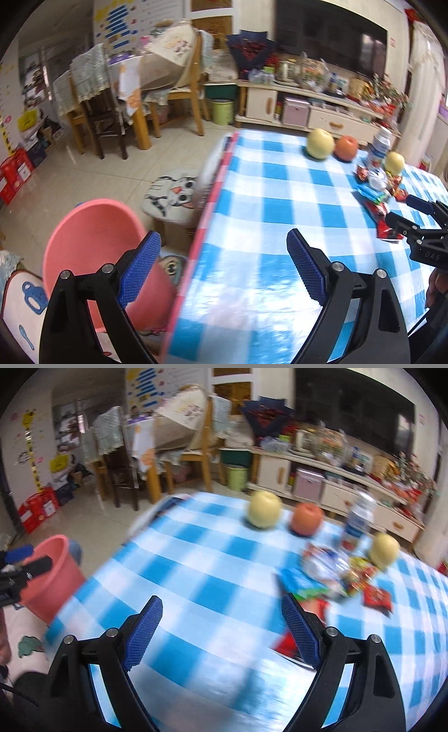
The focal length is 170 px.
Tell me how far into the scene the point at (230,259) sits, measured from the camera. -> 22.7 centimetres.
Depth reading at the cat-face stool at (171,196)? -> Roughly 58.3 centimetres.
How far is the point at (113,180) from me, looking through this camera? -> Estimated at 105.5 centimetres.
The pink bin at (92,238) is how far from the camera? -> Roughly 25.6 centimetres from the viewpoint.
